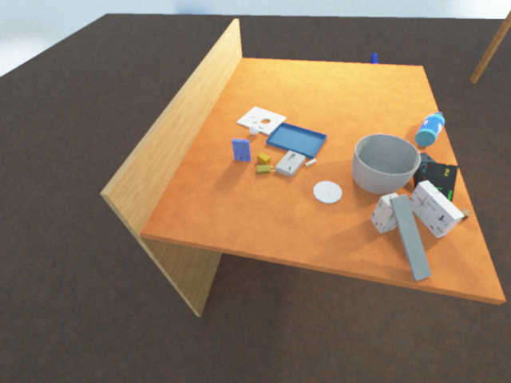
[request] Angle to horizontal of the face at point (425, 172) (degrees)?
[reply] about 37 deg
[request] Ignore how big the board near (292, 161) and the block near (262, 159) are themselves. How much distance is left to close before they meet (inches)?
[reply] about 1.4 in
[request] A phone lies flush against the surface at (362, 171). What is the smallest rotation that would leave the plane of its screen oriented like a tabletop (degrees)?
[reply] about 88 deg
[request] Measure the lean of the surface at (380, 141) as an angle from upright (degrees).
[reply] about 2 deg
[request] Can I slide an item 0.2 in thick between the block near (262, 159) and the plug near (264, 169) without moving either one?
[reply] yes
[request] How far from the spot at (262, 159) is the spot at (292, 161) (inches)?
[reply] about 4.3 in
